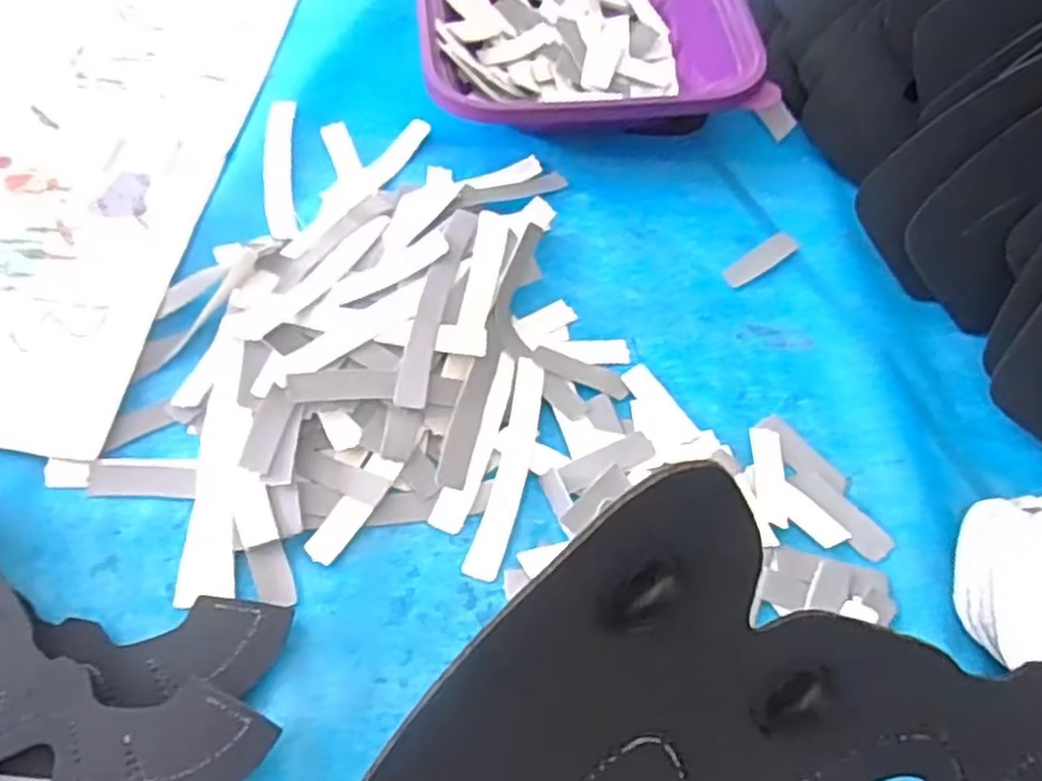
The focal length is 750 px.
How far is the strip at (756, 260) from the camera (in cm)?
38.6
